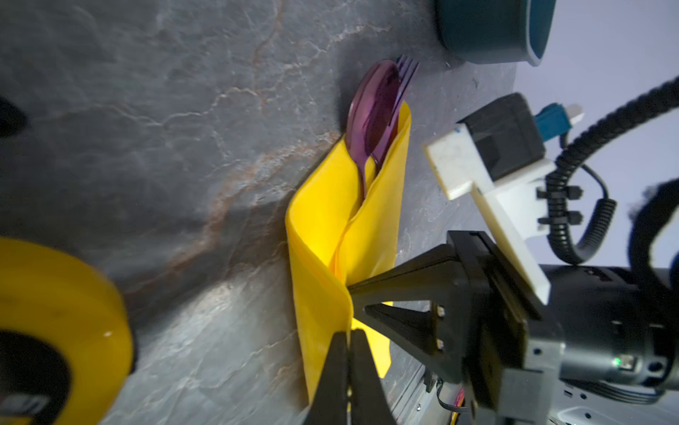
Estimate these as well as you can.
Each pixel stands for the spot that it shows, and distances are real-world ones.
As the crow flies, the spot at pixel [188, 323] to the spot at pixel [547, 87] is six hundred eighty-six millimetres.
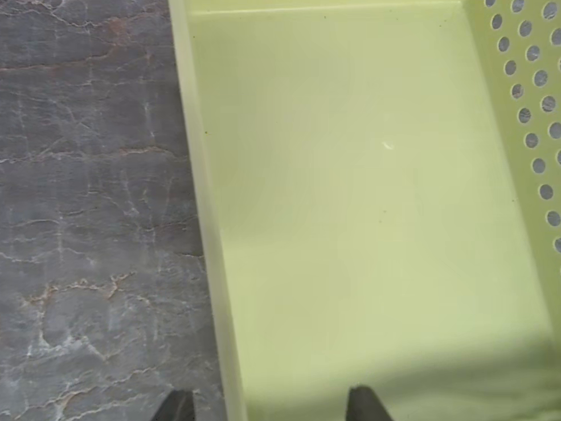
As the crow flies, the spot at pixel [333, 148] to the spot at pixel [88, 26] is one hundred fifty-six millimetres.
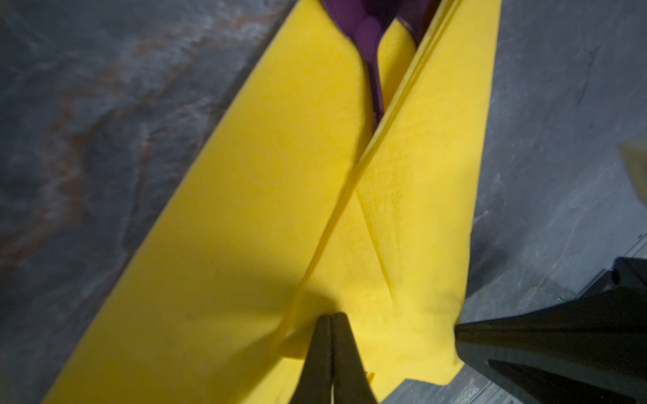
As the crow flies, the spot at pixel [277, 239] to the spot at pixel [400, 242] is fifty-three millimetres.
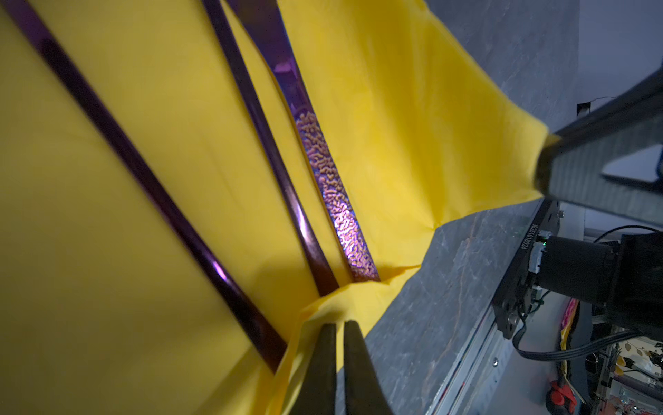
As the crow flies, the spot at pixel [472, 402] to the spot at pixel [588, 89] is four hundred ninety-eight millimetres.
